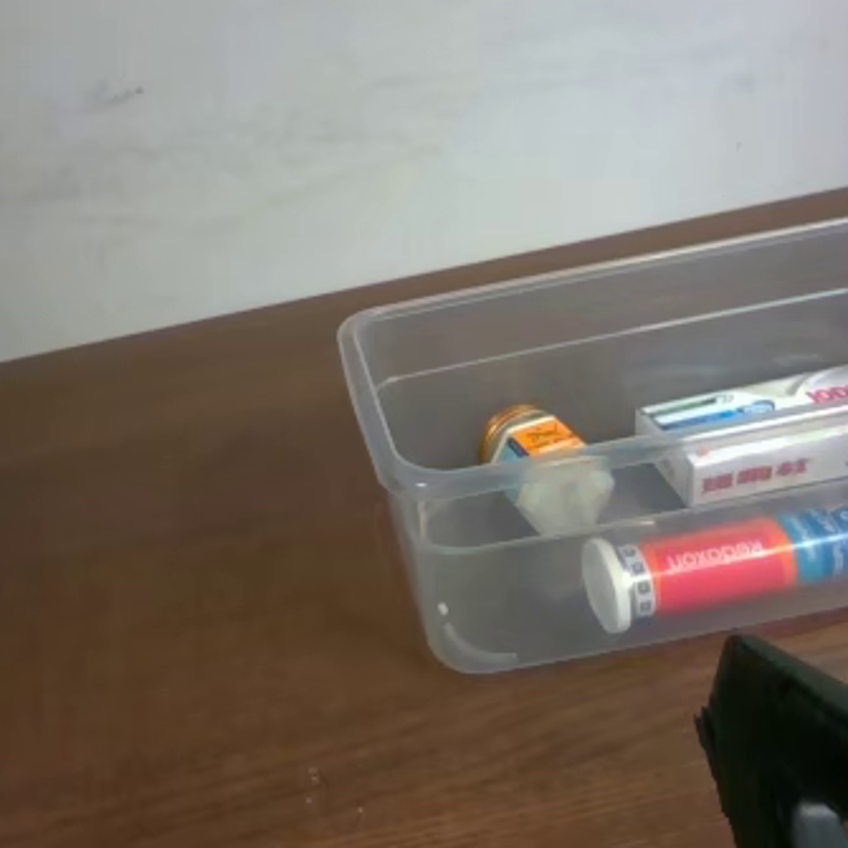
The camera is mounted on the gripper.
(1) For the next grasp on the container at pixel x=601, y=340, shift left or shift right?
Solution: Right.
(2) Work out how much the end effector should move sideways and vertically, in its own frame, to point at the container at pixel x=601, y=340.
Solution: Right 12.6 cm and down 6.9 cm.
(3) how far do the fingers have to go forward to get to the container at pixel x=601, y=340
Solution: 27.2 cm.
